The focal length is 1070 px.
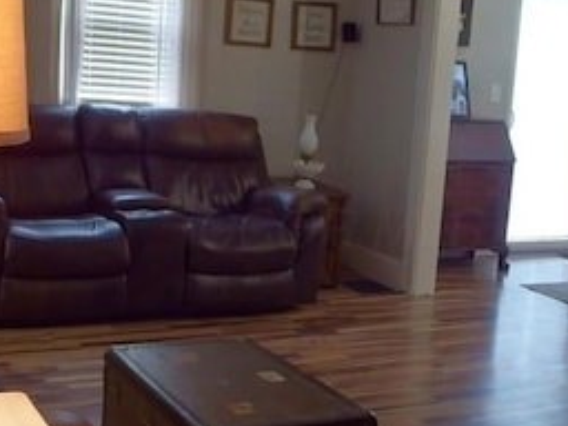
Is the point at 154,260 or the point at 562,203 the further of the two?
the point at 562,203

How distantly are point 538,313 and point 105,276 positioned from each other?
7.57 feet

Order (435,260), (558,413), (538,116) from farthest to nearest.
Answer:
1. (538,116)
2. (435,260)
3. (558,413)

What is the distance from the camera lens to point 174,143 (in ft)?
18.9

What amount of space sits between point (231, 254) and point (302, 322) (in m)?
0.49

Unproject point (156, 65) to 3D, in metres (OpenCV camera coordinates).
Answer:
(-0.71, -0.82, 6.01)

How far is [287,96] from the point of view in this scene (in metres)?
6.43

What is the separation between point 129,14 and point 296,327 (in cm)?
202

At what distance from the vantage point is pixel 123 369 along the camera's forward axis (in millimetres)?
3222

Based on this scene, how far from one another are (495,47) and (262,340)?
3230 mm

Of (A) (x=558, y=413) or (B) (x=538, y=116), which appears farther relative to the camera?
(B) (x=538, y=116)

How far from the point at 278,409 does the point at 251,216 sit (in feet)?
8.74

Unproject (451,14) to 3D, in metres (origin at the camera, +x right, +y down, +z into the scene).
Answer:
(0.92, -1.08, 5.78)

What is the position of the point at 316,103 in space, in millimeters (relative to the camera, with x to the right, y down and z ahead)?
(200, -669, 6513)

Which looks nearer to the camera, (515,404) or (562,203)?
(515,404)

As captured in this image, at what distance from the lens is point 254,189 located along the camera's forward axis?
5.82 metres

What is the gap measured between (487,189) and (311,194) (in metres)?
1.75

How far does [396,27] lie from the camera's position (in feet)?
20.0

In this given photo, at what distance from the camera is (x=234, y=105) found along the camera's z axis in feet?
20.6

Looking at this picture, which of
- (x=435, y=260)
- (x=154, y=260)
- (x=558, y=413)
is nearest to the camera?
(x=558, y=413)

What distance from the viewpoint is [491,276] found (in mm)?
6644

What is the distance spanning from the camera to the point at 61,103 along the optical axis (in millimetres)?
5790

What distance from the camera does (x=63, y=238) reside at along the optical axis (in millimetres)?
4825
